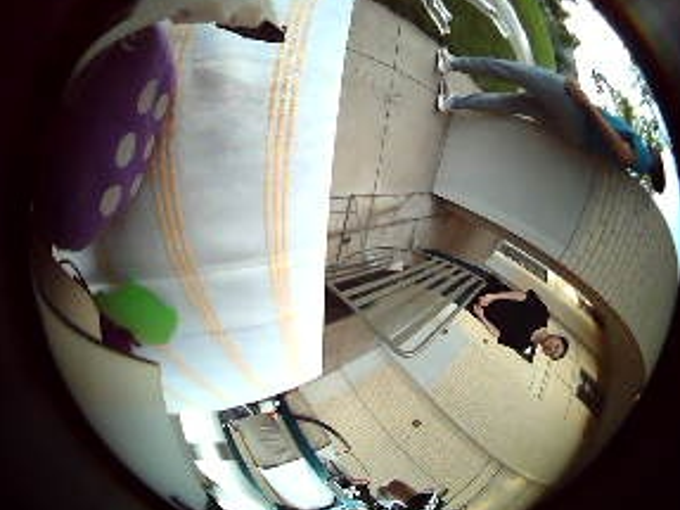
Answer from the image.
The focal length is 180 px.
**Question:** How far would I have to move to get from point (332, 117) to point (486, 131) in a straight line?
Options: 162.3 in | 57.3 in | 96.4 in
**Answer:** 57.3 in

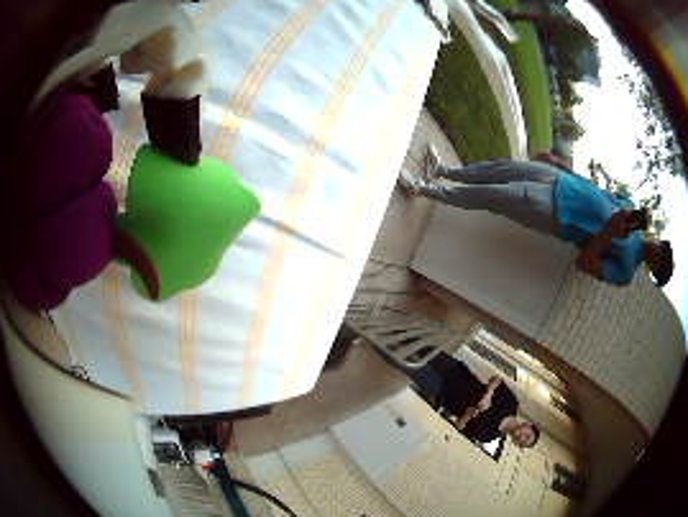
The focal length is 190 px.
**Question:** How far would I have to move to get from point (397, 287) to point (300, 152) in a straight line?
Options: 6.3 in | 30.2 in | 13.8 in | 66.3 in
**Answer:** 66.3 in

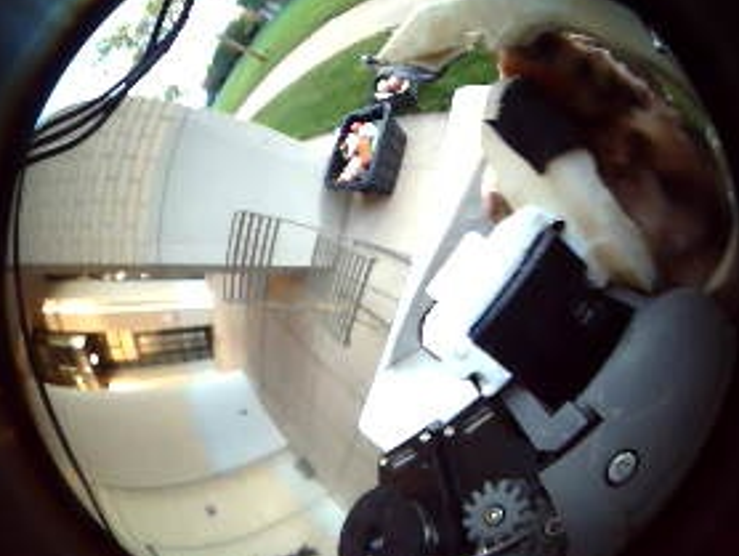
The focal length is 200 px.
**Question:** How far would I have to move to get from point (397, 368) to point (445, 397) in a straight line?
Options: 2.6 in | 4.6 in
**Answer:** 2.6 in

